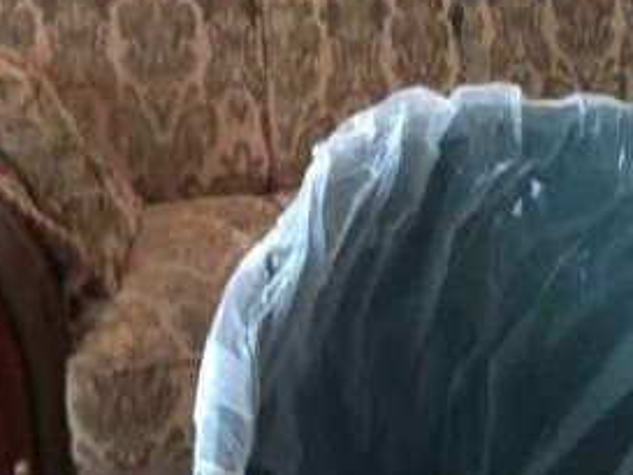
<question>From the camera, how far is the pale liner at column 585, row 371? (in m)</question>
<answer>0.286 m</answer>
<question>From the camera, how far is the point at column 508, row 63? (in m)</question>
<answer>1.991 m</answer>
<question>From the camera, how far is the point at column 450, row 378? (in m)</question>
<answer>0.284 m</answer>
<question>From the camera, how far is the point at column 258, row 316? (in m)</question>
<answer>0.221 m</answer>
<question>From the camera, how far is the point at column 165, row 422? (in m)</question>
<answer>1.145 m</answer>
<question>From the camera, how far is the point at column 460, row 218? (in m)</question>
<answer>0.270 m</answer>
